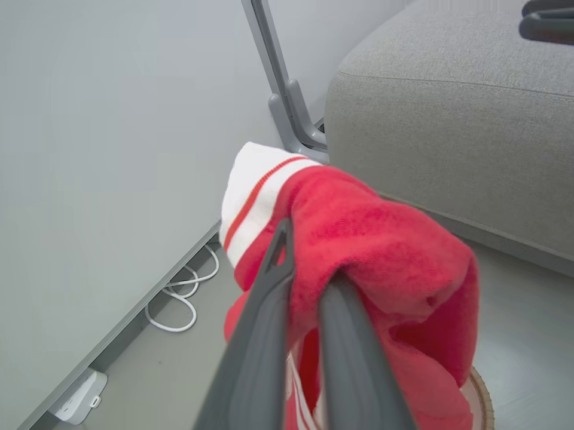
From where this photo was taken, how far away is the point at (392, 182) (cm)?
50.0 cm

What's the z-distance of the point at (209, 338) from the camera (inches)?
23.8 in

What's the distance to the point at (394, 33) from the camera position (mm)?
457 mm

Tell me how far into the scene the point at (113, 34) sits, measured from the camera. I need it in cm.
44.2 cm

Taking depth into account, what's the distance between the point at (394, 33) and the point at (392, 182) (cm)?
24.6 cm

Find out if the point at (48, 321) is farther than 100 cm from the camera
no

